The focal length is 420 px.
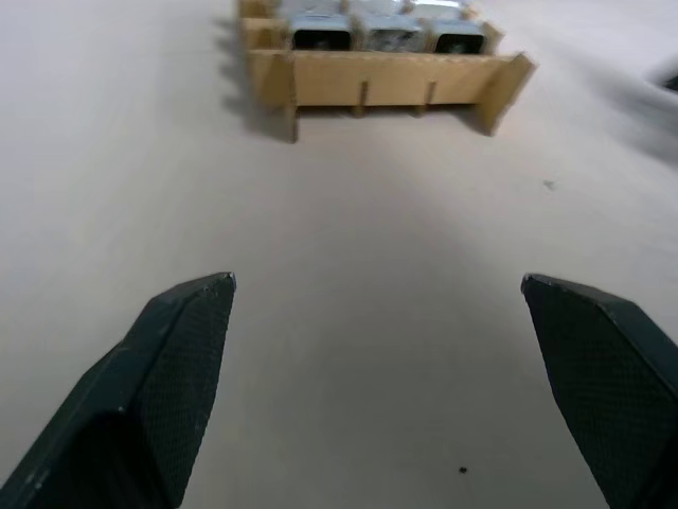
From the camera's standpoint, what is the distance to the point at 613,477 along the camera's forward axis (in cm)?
6.9

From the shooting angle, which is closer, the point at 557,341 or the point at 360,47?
the point at 557,341

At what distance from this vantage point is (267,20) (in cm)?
24.1

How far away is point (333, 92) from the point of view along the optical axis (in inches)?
9.70

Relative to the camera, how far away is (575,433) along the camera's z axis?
8.0 centimetres

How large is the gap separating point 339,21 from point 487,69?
0.099 metres

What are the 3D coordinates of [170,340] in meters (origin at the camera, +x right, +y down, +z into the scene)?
(-0.027, 0.013, 0.066)

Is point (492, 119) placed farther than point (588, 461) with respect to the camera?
Yes

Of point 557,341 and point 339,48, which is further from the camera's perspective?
point 339,48

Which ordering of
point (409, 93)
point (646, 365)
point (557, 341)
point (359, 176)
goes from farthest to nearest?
point (409, 93) > point (359, 176) > point (557, 341) > point (646, 365)

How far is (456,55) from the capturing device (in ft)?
0.851

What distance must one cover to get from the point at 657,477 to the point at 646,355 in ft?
0.059

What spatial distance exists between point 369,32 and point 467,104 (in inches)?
3.45

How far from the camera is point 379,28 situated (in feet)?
0.800

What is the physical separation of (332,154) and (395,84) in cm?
7.0

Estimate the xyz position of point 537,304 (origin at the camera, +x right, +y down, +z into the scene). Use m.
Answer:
(0.047, 0.011, 0.097)

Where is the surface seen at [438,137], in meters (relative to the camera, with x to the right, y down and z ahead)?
(0.060, -0.073, 0.254)

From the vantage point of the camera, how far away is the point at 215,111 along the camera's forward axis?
0.235 m

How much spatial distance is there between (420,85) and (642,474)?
0.242 metres

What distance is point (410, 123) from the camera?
26.1cm

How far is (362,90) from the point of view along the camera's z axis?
25.1cm

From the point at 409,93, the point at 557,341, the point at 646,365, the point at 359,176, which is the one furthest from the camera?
the point at 409,93

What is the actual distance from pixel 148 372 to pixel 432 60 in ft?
0.815
